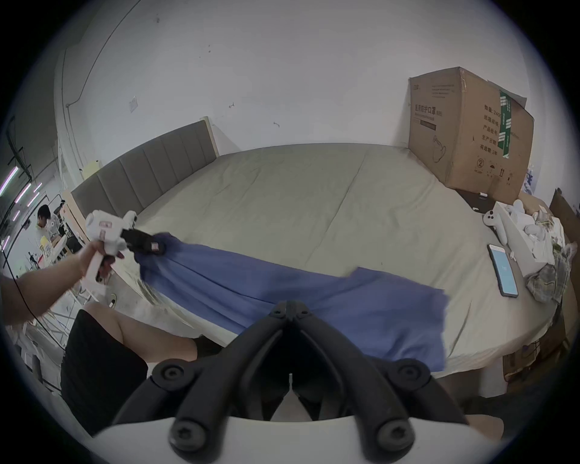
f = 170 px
the spot at 272,285 depth (from camera) (centimetres): 28.0
Euclidean the spot at 246,249–the spot at 347,192 (centimetres): 34.7
lens-to-spot at 347,192 distance (centimetres): 50.8
lens-to-spot at 226,312 distance (centimetres): 25.9
the spot at 249,229 camera distance (centimetres): 44.0
measured depth of the spot at 311,140 (centimetres): 111.1
